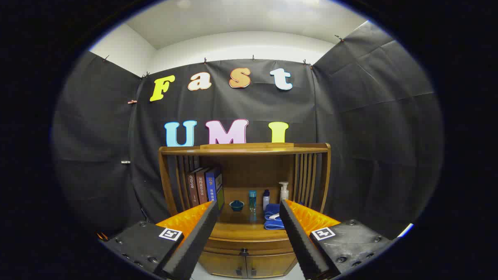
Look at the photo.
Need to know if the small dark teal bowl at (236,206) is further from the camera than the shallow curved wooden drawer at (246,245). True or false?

True.

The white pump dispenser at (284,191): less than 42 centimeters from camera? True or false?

False.

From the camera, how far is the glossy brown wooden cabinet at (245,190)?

About 70 centimeters.

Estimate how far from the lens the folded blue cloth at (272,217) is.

About 43 centimeters.

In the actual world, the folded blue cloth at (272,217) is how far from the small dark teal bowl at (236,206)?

About 23 centimeters.

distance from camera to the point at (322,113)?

About 108 centimeters.

